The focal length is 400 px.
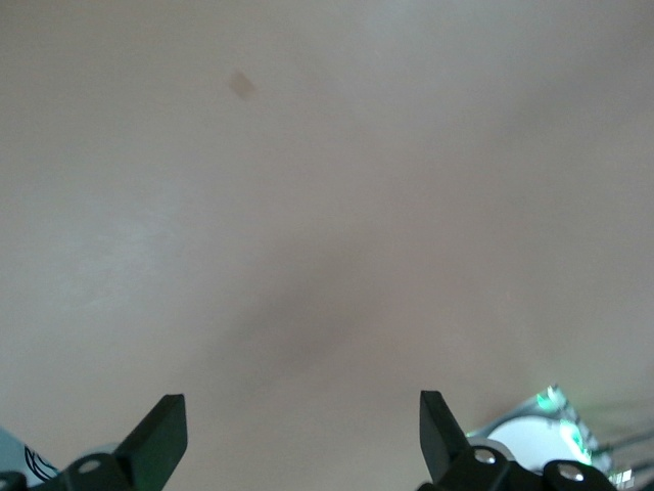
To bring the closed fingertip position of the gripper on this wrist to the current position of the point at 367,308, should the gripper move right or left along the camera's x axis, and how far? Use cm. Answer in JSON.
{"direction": "right", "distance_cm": 6.6}

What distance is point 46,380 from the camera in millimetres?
643

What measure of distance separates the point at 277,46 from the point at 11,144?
38.5cm

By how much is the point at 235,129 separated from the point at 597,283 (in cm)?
55.7

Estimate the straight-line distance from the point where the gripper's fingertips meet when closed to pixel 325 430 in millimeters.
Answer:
550

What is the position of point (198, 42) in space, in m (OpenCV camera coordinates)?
(-0.164, -0.259, 0.491)

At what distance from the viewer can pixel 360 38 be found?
486 millimetres

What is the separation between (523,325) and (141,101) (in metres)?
0.626

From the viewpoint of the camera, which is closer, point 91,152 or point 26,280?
point 91,152

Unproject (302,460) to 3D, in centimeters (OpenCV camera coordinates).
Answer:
(-4.7, 36.3, 67.9)

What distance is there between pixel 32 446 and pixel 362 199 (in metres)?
0.708

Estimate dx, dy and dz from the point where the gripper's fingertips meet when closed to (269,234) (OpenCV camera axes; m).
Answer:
(-0.076, -0.084, 0.399)

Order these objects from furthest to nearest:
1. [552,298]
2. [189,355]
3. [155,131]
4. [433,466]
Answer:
1. [189,355]
2. [552,298]
3. [155,131]
4. [433,466]

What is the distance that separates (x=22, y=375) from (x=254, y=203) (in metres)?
0.489

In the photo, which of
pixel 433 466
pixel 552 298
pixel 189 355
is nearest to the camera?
pixel 433 466

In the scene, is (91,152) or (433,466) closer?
(433,466)

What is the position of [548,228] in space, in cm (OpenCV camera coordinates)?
(30.5, -3.0, 55.0)

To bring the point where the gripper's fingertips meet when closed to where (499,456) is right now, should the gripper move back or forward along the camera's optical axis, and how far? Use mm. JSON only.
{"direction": "back", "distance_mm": 61}

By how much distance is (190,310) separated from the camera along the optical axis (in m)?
0.601

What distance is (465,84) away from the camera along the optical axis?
49.8 centimetres

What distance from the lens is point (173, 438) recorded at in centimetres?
13.8

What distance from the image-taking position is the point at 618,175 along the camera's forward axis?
1.728 feet

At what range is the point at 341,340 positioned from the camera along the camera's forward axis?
609 millimetres

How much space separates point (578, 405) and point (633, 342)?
131mm

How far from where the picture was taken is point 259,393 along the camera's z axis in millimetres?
641

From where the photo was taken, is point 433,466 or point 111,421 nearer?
point 433,466

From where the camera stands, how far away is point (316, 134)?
0.521m
